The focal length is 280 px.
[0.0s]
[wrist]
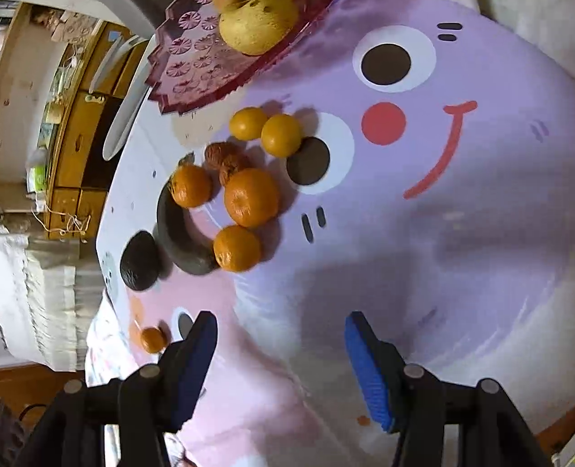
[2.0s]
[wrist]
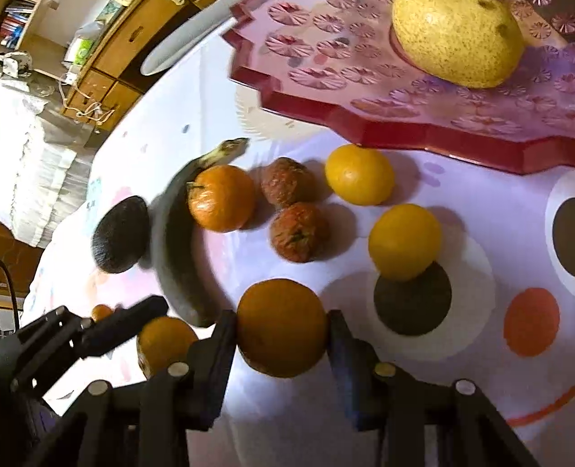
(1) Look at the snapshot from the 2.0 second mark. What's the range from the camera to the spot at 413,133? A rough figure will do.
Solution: 71 millimetres
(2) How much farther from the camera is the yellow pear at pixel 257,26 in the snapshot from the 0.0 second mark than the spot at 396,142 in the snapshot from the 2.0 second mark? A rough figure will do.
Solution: 107 millimetres
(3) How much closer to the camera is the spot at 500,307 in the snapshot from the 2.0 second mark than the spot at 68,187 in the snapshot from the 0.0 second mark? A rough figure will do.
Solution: 932 millimetres
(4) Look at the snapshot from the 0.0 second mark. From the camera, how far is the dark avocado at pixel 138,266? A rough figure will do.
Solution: 308 millimetres
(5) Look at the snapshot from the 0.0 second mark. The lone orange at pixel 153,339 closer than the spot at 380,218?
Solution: no
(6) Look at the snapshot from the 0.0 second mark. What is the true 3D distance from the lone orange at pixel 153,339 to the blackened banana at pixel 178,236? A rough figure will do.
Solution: 162 millimetres
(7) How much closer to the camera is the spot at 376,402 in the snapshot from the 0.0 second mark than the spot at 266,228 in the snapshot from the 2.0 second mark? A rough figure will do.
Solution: 108 millimetres
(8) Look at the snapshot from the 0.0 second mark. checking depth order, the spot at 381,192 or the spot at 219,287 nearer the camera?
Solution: the spot at 381,192
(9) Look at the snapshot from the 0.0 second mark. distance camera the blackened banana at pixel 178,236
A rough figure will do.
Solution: 294 millimetres
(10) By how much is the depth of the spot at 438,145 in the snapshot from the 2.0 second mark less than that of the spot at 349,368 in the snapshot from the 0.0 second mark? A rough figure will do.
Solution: 123 millimetres
